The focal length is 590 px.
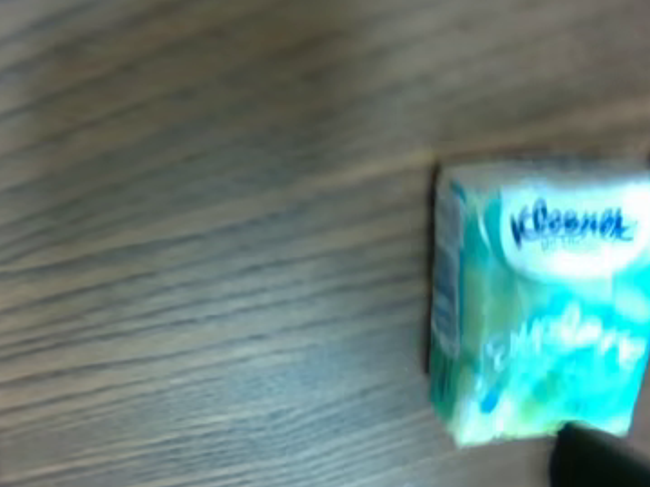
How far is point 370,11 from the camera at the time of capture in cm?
13.6

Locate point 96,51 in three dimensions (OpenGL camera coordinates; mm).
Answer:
(-53, 44, -131)

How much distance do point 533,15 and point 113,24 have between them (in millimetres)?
98

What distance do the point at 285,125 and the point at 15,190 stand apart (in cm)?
7.0

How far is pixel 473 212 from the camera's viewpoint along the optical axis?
13.6cm

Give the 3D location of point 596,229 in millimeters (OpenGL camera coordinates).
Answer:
(62, 3, -139)

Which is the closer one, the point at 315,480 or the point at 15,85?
the point at 15,85

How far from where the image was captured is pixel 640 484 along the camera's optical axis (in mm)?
74

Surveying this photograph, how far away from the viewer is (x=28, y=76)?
0.131 m

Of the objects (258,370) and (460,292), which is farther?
(258,370)

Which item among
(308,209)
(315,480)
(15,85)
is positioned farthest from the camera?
(315,480)

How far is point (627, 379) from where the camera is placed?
0.521ft

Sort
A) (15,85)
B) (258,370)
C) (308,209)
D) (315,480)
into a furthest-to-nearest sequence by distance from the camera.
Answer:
(315,480) → (258,370) → (308,209) → (15,85)

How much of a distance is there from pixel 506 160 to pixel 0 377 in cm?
15.5

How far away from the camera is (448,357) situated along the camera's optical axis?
0.161 m

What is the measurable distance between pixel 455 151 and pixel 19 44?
0.109 metres

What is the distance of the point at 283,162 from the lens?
0.489 ft

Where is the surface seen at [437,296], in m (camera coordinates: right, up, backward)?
(0.030, -0.014, -0.163)

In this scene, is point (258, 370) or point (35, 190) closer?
point (35, 190)

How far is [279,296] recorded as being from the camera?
16.6 cm

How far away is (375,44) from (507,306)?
71 mm

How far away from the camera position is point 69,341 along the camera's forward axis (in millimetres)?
163
